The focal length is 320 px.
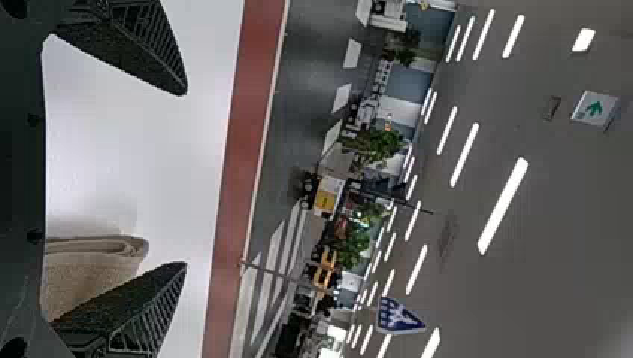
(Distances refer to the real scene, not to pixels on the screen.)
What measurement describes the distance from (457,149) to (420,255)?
2.368 meters

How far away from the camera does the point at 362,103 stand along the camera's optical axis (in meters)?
10.512

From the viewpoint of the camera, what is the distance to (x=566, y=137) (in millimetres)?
2974

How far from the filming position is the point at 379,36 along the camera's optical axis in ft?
35.083

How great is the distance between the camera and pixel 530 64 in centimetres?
432.4

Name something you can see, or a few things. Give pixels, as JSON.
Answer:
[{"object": "towel", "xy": [96, 260]}]

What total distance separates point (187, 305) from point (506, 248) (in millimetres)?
3704

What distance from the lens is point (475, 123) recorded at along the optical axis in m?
6.014

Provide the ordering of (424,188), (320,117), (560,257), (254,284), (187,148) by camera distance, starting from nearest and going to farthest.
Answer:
(187,148) → (560,257) → (254,284) → (320,117) → (424,188)

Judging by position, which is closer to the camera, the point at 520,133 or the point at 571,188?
the point at 571,188

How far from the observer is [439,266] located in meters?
5.537

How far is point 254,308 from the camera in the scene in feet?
15.672

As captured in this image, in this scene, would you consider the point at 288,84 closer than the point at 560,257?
No

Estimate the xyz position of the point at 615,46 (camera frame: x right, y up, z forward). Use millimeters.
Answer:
(2489, 1089, 2671)

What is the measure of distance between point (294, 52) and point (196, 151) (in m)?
3.245

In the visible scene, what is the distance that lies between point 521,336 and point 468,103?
546.5cm

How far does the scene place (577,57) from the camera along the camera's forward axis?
10.492 ft

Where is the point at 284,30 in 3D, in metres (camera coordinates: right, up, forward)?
(-0.297, 1.357, 2.968)
